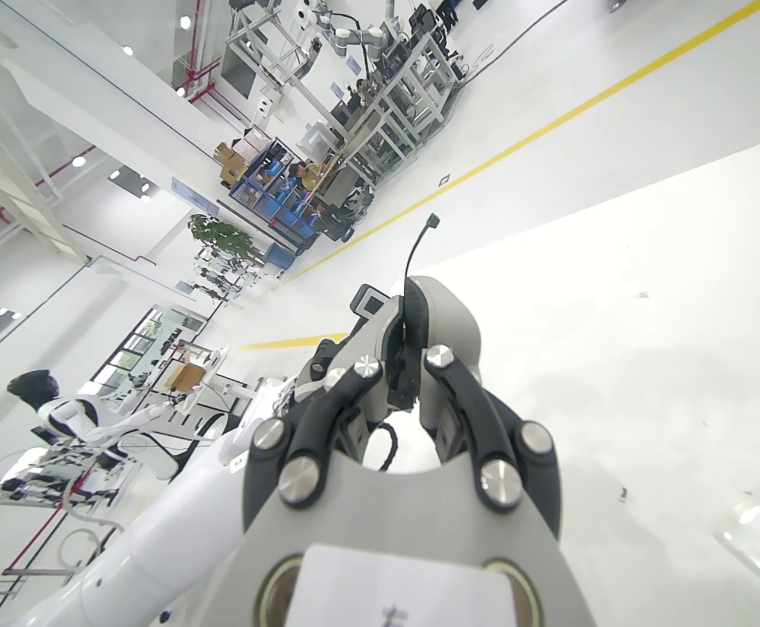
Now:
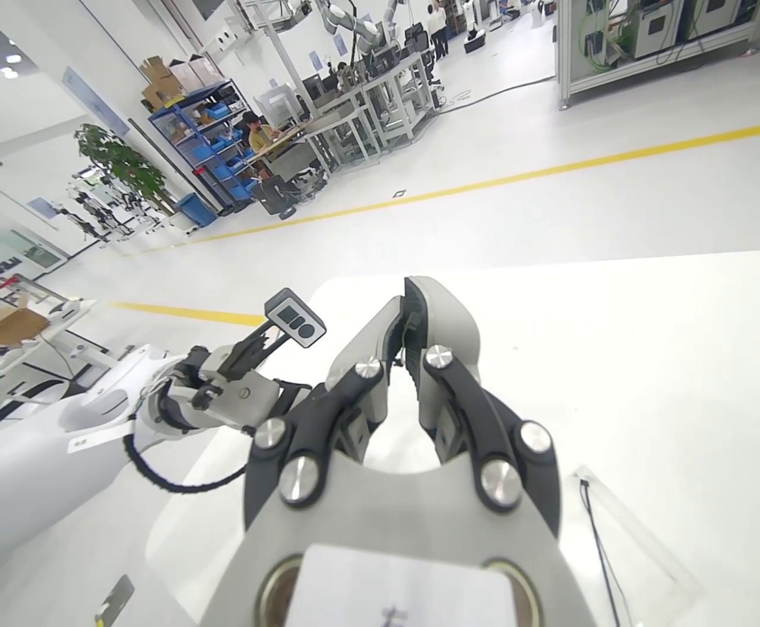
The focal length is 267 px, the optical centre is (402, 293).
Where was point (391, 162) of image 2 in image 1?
[428, 152]
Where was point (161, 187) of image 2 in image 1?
[251, 246]
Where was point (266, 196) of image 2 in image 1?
[327, 226]
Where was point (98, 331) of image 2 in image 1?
[237, 370]
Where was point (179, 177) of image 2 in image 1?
[260, 233]
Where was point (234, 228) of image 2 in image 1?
[309, 263]
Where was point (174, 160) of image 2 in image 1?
[253, 221]
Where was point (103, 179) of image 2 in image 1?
[213, 253]
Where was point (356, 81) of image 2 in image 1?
[376, 90]
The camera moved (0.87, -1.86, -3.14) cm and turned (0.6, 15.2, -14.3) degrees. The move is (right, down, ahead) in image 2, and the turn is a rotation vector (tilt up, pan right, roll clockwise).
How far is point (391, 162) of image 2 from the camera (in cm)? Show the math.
Same point in image 1: (428, 152)
Lens distortion: small
Without the rotation = (428, 152) rotated by (-0.6, -15.2, 14.3) degrees = (391, 158)
Parallax in y = 158 - 162 = -4 px, too small to triangulate
Depth ~ 339.8 cm
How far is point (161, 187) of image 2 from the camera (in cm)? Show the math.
Same point in image 1: (251, 246)
Lens distortion: small
Without the rotation = (251, 246) rotated by (-0.6, -15.2, 14.3) degrees = (161, 186)
Parallax in y = 186 - 187 = -1 px, too small to triangulate
Depth ~ 444.4 cm
